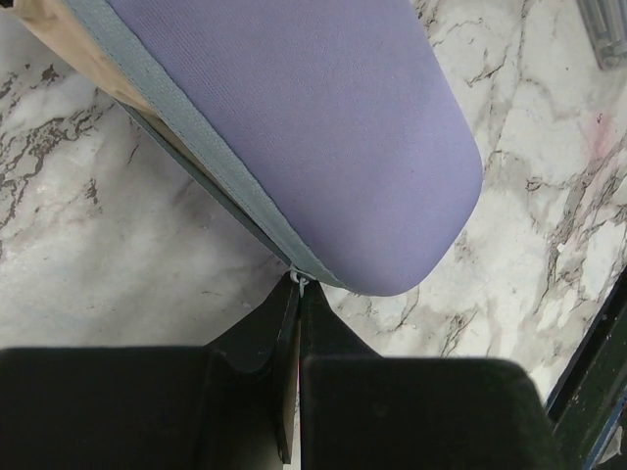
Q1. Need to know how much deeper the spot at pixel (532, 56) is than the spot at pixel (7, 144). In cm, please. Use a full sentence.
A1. The depth of the spot at pixel (532, 56) exceeds that of the spot at pixel (7, 144) by 8.9 cm.

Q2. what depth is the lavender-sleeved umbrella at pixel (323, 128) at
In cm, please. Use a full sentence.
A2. By my estimate, the lavender-sleeved umbrella at pixel (323, 128) is 9.5 cm from the camera.

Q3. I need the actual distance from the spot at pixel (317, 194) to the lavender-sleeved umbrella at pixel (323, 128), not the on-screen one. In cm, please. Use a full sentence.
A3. The 3D distance between the spot at pixel (317, 194) and the lavender-sleeved umbrella at pixel (323, 128) comes to 1.6 cm.

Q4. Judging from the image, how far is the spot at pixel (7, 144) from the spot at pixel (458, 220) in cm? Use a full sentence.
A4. The 3D distance between the spot at pixel (7, 144) and the spot at pixel (458, 220) comes to 13.7 cm.

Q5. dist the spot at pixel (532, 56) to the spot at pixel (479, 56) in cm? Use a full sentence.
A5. Measured point to point, the spot at pixel (532, 56) and the spot at pixel (479, 56) are 3.9 cm apart.

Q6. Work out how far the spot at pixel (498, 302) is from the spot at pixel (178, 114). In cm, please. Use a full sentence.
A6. The distance separating the spot at pixel (498, 302) and the spot at pixel (178, 114) is roughly 20.0 cm.

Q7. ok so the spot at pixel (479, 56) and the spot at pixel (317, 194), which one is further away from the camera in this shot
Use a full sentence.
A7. Of the pair the spot at pixel (479, 56) and the spot at pixel (317, 194), the one farther out is the spot at pixel (479, 56).

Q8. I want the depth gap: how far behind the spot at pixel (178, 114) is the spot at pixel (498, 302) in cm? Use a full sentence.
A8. The range offset of the spot at pixel (498, 302) beyond the spot at pixel (178, 114) is 13.2 cm.

